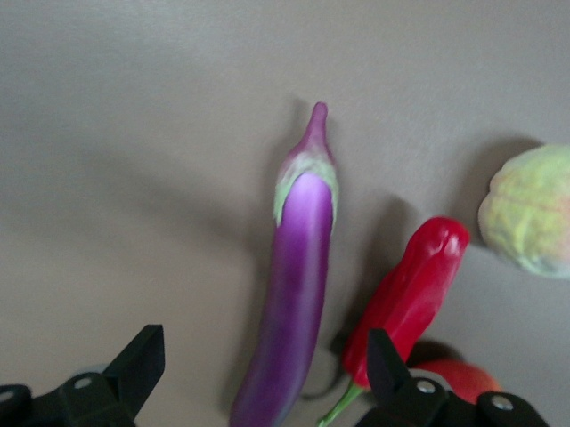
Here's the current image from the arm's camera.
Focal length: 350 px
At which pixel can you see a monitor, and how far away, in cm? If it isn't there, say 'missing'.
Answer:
missing
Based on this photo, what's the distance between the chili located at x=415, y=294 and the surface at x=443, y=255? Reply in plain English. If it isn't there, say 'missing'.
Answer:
That's roughly 2.9 cm.
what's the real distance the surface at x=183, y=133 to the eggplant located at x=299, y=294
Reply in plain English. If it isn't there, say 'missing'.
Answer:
Close to 12.5 cm.
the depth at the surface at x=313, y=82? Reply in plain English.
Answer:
Its depth is about 21.1 cm.
